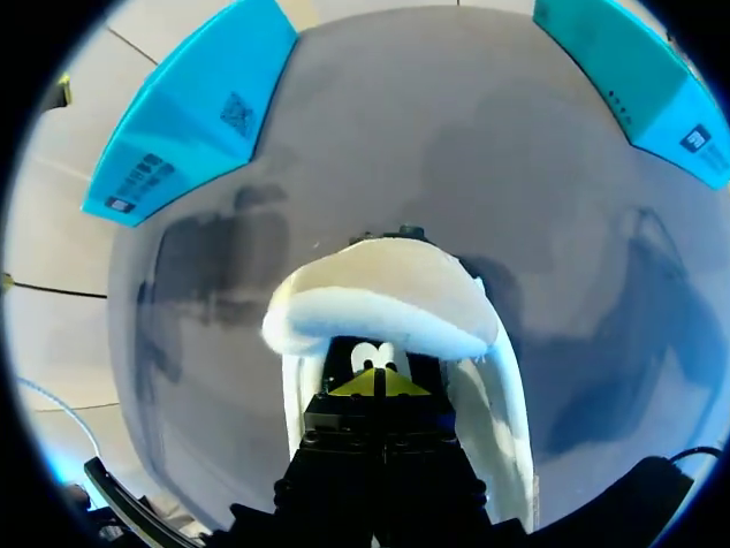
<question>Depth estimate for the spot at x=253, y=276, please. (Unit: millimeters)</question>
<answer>190</answer>
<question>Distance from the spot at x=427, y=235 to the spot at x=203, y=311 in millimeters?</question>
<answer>222</answer>
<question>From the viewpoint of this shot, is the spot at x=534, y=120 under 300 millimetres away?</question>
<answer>yes</answer>
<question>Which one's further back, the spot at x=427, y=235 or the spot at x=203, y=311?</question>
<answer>spot at x=203, y=311</answer>
